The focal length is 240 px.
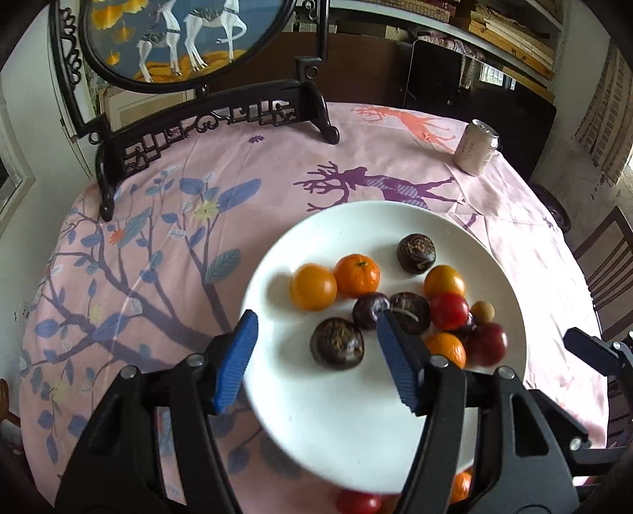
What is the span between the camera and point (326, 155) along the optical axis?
1.103 feet

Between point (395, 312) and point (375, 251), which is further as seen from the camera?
point (375, 251)

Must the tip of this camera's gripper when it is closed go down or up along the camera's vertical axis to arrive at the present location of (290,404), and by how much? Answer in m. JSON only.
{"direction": "down", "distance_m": 0.072}

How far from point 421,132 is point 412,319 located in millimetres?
411

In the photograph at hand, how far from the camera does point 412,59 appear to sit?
697 millimetres

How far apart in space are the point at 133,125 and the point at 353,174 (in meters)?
0.33

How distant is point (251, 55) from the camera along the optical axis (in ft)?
0.85

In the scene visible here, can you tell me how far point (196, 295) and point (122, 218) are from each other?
0.19 meters

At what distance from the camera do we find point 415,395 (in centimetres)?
6.4

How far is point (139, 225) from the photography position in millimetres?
247

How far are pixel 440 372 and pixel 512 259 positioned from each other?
281 mm

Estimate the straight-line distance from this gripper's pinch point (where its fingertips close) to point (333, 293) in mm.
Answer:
53

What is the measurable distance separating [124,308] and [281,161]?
0.888ft

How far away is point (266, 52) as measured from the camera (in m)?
0.73

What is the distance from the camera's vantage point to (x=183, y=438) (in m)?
0.04

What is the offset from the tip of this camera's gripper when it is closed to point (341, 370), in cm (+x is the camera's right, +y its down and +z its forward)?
(1.8, 5.1, 2.8)

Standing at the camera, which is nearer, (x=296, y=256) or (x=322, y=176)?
(x=296, y=256)

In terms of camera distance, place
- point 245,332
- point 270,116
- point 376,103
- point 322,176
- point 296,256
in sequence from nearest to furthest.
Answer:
point 245,332
point 296,256
point 322,176
point 270,116
point 376,103

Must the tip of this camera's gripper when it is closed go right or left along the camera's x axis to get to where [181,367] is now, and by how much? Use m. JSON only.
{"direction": "left", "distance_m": 0.047}

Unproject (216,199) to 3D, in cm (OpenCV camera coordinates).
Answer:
(-11.9, -6.2, 26.9)

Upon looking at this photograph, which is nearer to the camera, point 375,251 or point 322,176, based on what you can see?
point 375,251

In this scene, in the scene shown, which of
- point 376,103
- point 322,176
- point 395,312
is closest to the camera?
point 395,312

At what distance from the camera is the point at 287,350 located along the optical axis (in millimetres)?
172

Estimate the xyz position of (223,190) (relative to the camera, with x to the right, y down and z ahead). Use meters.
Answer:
(-0.114, -0.074, 0.278)

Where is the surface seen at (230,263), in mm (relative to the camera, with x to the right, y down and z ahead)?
(-82, 12, 223)

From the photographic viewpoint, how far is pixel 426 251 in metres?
0.21

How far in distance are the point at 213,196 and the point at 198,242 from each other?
0.07 metres
